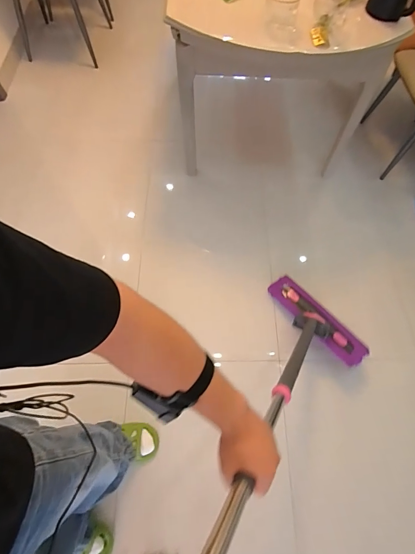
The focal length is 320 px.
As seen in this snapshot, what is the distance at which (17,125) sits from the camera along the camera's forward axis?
201.2 cm

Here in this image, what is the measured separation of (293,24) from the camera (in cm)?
96.1

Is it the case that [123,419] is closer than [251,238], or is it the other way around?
[123,419]

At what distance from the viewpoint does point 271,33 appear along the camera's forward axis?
3.454 feet

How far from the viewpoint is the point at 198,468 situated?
123.1cm

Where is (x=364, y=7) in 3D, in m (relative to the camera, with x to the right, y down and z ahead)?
(0.575, -0.990, 1.073)

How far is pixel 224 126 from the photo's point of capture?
6.060 ft

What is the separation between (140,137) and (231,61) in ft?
3.723

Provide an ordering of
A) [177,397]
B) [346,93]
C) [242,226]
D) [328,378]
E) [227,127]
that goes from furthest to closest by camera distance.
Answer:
[242,226], [227,127], [346,93], [328,378], [177,397]

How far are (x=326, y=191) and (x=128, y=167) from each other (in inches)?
51.82

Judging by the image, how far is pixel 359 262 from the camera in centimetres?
178.8

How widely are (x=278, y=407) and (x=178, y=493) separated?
2.508 ft

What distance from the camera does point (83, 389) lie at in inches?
50.02

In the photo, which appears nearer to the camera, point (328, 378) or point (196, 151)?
point (328, 378)

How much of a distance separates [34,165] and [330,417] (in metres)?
2.213

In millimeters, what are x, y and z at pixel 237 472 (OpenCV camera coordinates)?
(41, 263, 453)

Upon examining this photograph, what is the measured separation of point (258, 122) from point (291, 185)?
43.0cm

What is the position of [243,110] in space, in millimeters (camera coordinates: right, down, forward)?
(205, -941, 1726)

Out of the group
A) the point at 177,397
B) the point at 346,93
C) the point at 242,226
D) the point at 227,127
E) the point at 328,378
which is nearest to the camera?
the point at 177,397

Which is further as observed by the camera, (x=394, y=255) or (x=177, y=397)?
(x=394, y=255)

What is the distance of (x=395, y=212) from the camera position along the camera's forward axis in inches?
64.01

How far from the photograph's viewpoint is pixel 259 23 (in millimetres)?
1099

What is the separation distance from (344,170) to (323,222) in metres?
0.337
